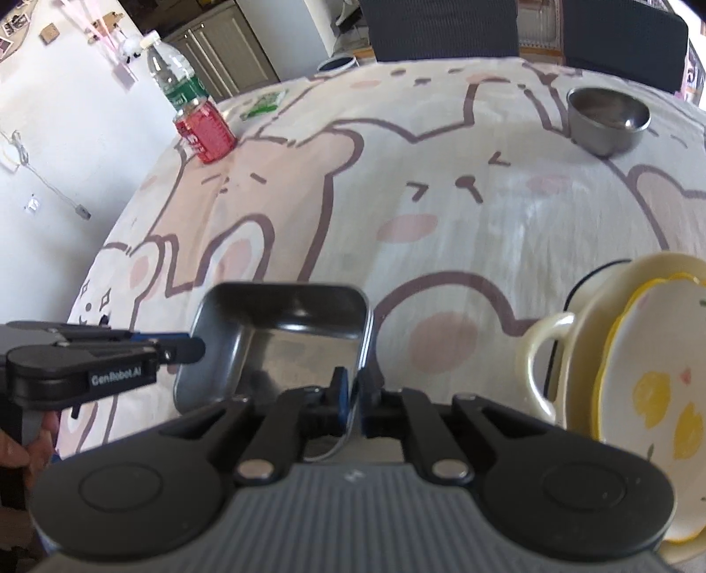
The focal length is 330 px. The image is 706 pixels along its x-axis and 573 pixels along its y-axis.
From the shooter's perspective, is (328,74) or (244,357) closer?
(244,357)

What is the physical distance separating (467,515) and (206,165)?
0.51m

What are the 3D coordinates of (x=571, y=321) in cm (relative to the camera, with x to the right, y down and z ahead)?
(10.7, 1.1, 13.5)

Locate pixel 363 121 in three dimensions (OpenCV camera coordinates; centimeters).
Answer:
(1.3, -21.4, 35.4)

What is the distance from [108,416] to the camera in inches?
10.89

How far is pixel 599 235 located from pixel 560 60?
71.97 inches

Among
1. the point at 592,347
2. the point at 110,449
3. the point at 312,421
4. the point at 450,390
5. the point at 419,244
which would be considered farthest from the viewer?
the point at 419,244

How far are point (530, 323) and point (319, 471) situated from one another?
19.1cm

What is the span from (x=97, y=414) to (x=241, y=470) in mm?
377

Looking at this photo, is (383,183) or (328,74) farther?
(328,74)

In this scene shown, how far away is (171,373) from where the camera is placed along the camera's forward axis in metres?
0.27

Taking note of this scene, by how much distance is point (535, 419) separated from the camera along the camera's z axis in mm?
70

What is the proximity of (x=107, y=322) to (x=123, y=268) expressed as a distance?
0.283 ft

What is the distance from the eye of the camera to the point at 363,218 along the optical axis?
0.28m

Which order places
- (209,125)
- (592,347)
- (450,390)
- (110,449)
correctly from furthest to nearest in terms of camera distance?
(209,125) → (450,390) → (592,347) → (110,449)

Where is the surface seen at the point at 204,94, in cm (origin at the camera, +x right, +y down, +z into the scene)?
(-24.4, -33.7, 42.1)

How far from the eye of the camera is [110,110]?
675 mm

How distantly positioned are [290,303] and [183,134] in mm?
351

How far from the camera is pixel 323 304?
0.20m

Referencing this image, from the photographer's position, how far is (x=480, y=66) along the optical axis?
13.90 inches

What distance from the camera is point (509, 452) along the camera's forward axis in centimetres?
5.7

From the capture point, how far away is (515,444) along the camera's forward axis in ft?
0.20

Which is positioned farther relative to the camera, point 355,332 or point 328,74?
point 328,74
